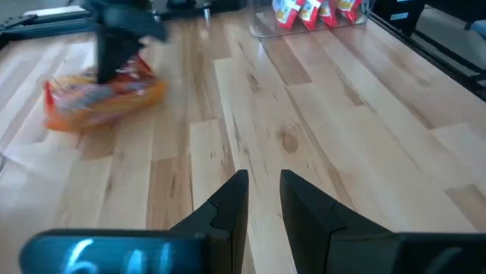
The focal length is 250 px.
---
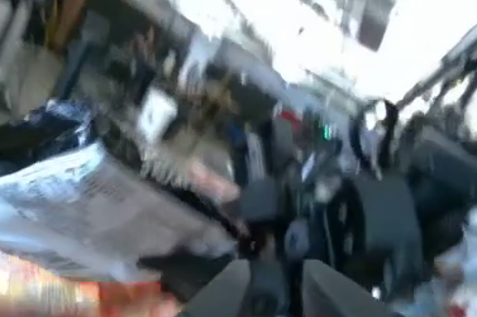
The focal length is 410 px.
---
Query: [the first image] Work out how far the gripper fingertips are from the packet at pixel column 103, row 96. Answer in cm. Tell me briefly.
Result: About 28.9 cm from the packet at pixel column 103, row 96.
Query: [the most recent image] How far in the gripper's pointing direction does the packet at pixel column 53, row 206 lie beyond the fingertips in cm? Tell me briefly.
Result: Around 5.0 cm to go.
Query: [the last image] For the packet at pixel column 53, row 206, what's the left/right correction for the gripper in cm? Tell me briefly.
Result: Looks like 8.3 cm to the left.
